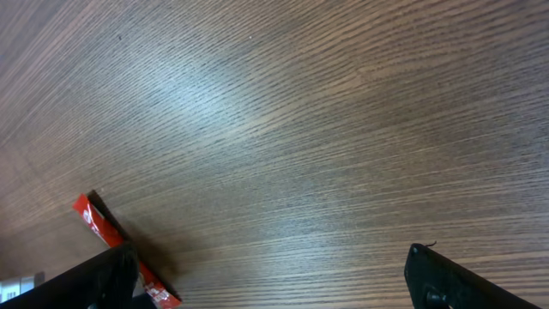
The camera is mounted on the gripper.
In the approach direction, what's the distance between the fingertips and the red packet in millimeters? 156 millimetres along the approach axis.
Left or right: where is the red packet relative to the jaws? Left, I think.
